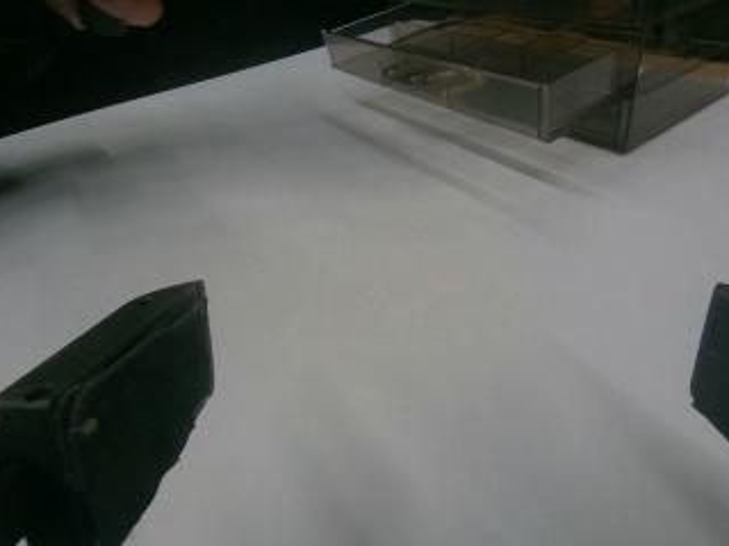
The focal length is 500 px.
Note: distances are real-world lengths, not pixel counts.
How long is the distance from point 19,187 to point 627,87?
1.389 ft

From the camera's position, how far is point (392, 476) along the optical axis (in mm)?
155

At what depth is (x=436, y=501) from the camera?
0.147m

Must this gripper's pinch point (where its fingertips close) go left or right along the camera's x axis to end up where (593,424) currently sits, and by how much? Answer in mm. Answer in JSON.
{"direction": "right", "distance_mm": 58}

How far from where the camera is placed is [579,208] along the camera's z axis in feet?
0.829

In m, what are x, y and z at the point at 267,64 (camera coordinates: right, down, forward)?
(-0.107, -0.233, 0.560)

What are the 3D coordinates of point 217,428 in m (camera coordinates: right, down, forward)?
(-0.052, 0.056, 0.182)

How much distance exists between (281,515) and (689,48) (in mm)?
329

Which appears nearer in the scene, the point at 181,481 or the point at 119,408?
the point at 119,408

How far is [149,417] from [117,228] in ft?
0.886

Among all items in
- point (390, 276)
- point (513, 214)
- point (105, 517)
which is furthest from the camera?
point (513, 214)

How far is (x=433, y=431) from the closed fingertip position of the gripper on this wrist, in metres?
0.072

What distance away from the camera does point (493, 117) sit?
272 millimetres

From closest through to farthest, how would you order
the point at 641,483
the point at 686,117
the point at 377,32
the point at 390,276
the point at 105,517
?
the point at 105,517 < the point at 641,483 < the point at 390,276 < the point at 686,117 < the point at 377,32

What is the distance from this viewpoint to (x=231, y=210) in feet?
1.006

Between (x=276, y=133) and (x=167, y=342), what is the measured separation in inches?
13.41

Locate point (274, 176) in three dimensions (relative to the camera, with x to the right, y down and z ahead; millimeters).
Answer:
(-59, -65, 335)

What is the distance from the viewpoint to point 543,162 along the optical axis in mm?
295

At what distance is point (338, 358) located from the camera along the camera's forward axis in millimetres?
199

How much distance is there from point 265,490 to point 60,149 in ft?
1.306

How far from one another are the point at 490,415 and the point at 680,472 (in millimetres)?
58

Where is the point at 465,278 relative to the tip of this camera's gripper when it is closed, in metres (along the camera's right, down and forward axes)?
(0.029, -0.004, 0.112)

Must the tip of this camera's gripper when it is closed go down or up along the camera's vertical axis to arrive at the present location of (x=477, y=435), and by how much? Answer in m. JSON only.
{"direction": "down", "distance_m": 0.047}

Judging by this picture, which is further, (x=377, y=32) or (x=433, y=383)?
(x=377, y=32)

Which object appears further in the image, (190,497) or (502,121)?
(502,121)

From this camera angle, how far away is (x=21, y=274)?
0.289m

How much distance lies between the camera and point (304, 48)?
0.606 metres
